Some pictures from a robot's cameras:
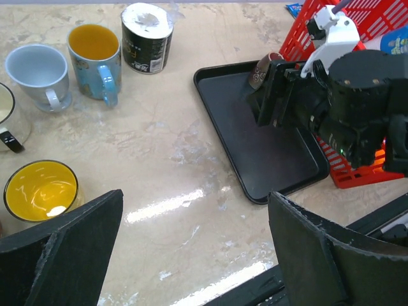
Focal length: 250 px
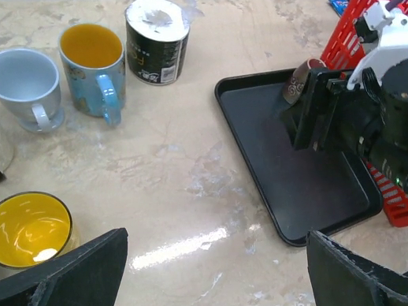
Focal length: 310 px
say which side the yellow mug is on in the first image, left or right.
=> Left.
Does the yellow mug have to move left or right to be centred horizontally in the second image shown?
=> Right.
